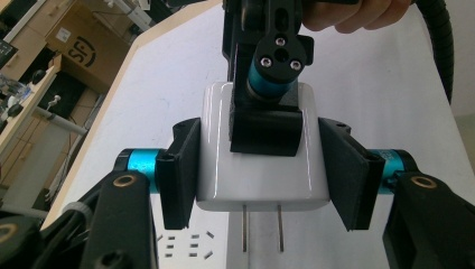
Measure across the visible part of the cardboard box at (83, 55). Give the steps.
Real size ~ 56.6 cm
Edge pixels: (68, 72), (107, 29)
Apparent size = sqrt((107 - 68)**2 + (72 - 29)**2) = 58 px
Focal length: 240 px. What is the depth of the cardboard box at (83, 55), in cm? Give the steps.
Depth = focal length * real size / apparent size = 240 * 56.6 / 58 = 234.2 cm
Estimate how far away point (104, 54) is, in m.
2.370
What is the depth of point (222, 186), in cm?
7.7
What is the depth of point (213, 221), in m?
0.183
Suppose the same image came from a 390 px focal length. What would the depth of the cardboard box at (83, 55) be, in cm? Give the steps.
Depth = focal length * real size / apparent size = 390 * 56.6 / 58 = 380.6 cm
